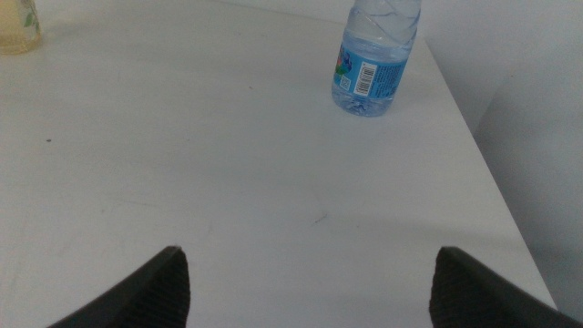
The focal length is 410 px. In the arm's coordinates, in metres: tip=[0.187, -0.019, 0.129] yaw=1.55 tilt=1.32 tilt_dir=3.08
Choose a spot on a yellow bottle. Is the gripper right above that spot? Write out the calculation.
Yellow bottle: at (19, 18)
Where the gripper would land: below the image
Error right in the image ≈ -0.260 m
Error up in the image ≈ 0.318 m
Image right, in the arm's axes = (cos(yaw), sin(yaw)) = (cos(1.55), sin(1.55)) = (0.021, 1.000)
Image up, in the arm's axes = (-sin(yaw), cos(yaw)) = (-1.000, 0.021)
Move = error right × image right + error up × image up = -0.260 × (0.021, 1.000) + 0.318 × (-1.000, 0.021) = (-0.323, -0.253) m
Goal = tip + move = (0.187, -0.019) + (-0.323, -0.253) = (-0.136, -0.272) m
Distance to move = √((-0.323)² + (-0.253)²) = 0.410 m
Lined up (within 0.02 m)? 0.410 ≥ 0.02, so no
